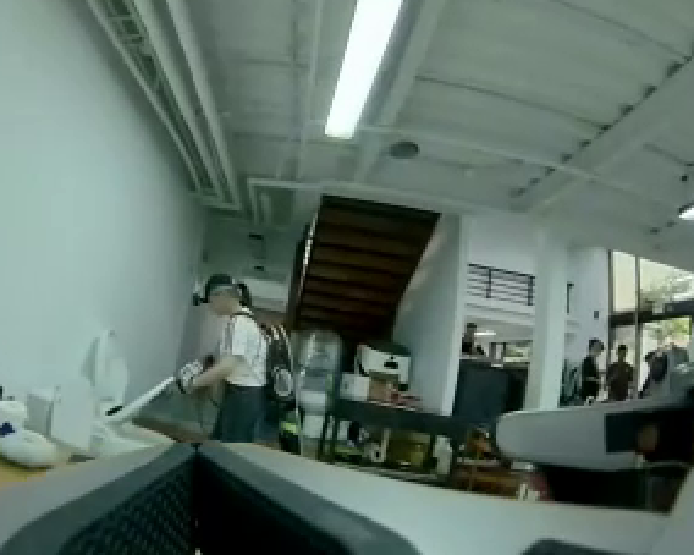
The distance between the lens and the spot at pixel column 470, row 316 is four hundred thirty centimetres.
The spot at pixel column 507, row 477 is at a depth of two hundred ninety-nine centimetres.
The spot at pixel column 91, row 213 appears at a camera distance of one hundred sixty-one centimetres.
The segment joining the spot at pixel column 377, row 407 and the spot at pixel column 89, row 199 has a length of two hundred forty-two centimetres.
